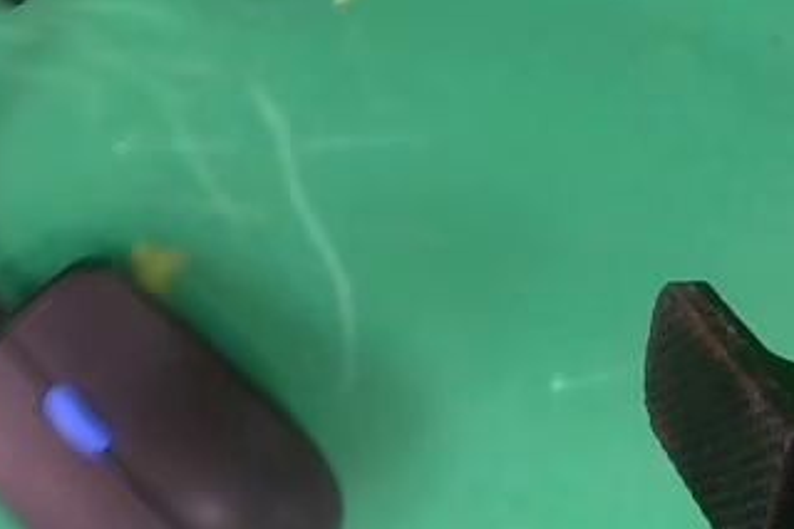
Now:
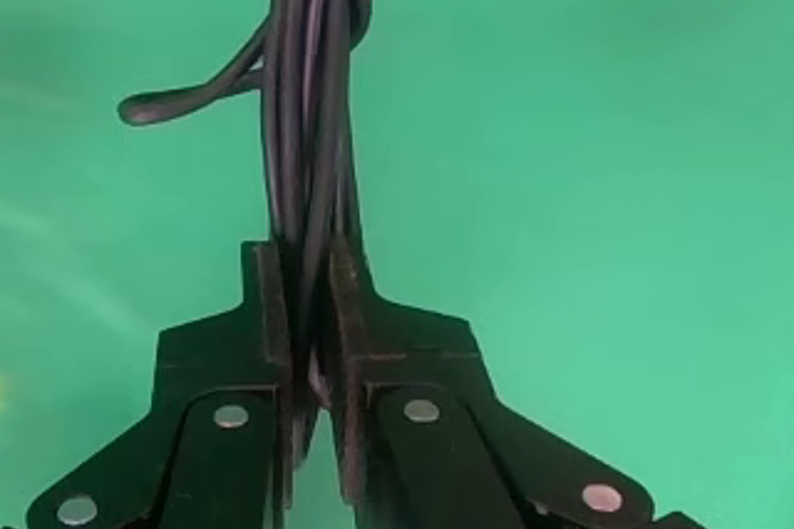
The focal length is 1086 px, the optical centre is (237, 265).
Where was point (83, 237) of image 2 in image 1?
[493, 292]
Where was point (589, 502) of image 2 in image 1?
on the gripper
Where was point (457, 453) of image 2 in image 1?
on the gripper
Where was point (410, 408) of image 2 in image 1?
on the gripper
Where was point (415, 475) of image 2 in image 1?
on the gripper
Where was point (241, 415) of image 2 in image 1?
on the gripper
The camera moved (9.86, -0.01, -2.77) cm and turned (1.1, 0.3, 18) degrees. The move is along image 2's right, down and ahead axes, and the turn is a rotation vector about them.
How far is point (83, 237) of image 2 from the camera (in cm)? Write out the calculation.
Match in image 1: (493, 292)
Lens distortion: small
Without the rotation = (493, 292) rotated by (-1.1, -0.3, -18) degrees = (486, 233)
Disparity in x = 486 - 83 = 403 px
Pixels from centre = 486 - 237 = 249 px
Depth = (focal length × move right - pixels from centre × move ahead) / disparity = (1086 × 9.86 - 249 × (-2.77)) / 403 = (10707.96 - (-689.73)) / 403 = 11397.69 / 403 = 28.3 cm
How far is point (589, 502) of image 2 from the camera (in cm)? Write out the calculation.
Match in image 1: it moves with the camera, so can't triangulate
Depth ≈ 10.2 cm
